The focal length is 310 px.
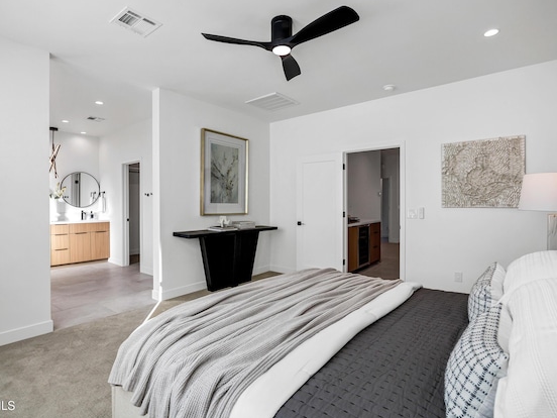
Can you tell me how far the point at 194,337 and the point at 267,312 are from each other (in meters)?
0.43

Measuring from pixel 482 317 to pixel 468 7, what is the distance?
2.32 meters

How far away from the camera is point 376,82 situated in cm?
375

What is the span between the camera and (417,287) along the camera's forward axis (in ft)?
7.62

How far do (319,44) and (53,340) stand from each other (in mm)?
3639

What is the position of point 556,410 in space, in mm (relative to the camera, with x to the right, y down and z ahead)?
(611, 444, 700)

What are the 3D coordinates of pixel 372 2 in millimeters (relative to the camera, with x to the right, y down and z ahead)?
(685, -1508, 2274)

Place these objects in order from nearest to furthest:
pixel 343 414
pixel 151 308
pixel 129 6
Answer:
pixel 343 414 → pixel 129 6 → pixel 151 308

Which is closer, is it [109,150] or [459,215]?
[459,215]

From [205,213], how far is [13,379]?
273 cm

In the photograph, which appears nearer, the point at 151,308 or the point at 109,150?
the point at 151,308

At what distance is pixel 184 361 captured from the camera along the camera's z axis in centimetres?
118

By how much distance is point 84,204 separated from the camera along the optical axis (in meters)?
6.41

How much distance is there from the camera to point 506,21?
8.38ft

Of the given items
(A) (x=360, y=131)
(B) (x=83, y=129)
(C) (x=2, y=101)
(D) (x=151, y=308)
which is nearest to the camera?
(C) (x=2, y=101)

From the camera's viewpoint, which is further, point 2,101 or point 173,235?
point 173,235

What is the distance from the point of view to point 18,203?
8.96 feet

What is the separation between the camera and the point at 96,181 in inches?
259

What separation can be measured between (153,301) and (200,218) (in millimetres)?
1265

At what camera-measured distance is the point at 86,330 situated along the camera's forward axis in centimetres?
292

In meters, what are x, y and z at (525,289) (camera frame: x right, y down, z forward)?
(0.91, 0.30, 1.18)

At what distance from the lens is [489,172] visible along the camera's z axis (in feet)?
11.7

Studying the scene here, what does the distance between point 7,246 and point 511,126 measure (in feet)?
17.0
